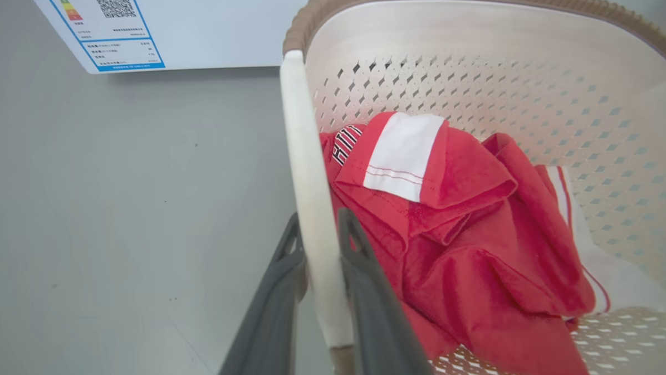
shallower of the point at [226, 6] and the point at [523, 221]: point at [523, 221]
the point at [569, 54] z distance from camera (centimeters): 20.4
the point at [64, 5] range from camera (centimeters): 22.1
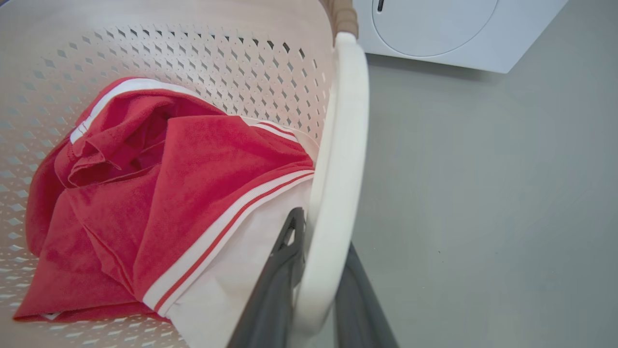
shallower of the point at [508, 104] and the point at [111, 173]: point at [111, 173]
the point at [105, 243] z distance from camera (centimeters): 13.9
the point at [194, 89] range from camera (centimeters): 19.2
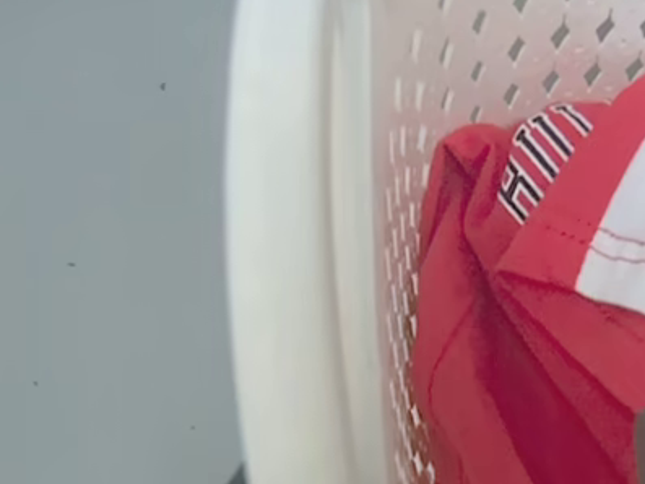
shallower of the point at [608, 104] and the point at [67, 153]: point at [608, 104]
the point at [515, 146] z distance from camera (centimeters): 20.6
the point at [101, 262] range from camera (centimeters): 27.5
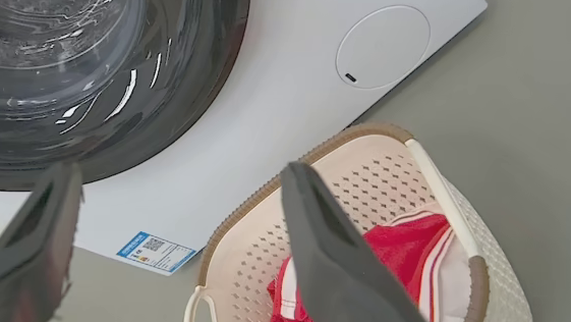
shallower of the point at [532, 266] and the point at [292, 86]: point at [532, 266]
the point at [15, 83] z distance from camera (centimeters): 55.1
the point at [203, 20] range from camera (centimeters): 51.9
